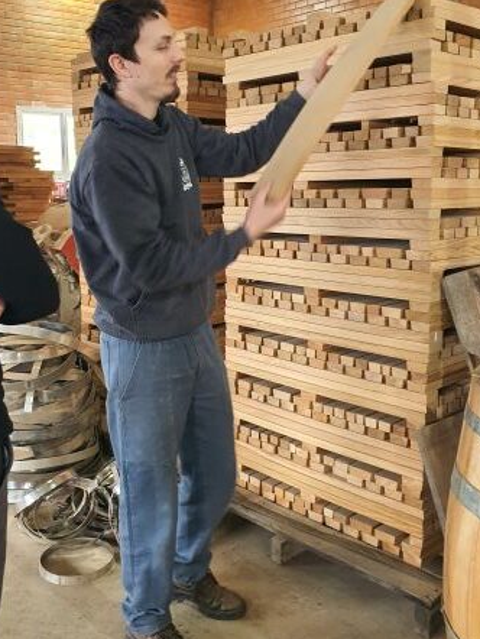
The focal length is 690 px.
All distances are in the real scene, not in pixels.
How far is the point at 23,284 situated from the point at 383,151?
1.88 meters

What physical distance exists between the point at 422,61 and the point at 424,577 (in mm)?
2226

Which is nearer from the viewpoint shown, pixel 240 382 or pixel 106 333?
pixel 106 333

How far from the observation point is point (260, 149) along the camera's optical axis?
3045 mm

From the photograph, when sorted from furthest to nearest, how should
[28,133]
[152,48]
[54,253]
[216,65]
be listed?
[28,133], [54,253], [216,65], [152,48]

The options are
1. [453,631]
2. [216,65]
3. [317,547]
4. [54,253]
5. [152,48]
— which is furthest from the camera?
[54,253]

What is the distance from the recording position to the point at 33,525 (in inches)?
164

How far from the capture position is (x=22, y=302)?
177cm

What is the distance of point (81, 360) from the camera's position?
5240mm

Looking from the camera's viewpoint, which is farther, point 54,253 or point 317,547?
point 54,253

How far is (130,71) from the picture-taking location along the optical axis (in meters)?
2.61

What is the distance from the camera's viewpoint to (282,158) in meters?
2.20

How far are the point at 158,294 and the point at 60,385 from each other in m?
2.34

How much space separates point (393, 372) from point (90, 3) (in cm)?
1317

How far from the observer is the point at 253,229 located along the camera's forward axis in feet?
7.38

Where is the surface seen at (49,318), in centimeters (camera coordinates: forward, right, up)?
(601, -166, 1)

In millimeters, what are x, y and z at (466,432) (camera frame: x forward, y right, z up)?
(2020, 642, -321)

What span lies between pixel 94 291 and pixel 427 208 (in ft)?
4.69

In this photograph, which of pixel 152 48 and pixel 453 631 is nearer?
pixel 453 631

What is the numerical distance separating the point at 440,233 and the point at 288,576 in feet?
6.16

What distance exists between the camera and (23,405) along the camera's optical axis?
4.61 metres

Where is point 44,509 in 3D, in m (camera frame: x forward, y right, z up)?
(4.45, -1.25, -1.20)

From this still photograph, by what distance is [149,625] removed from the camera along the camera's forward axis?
9.62 ft
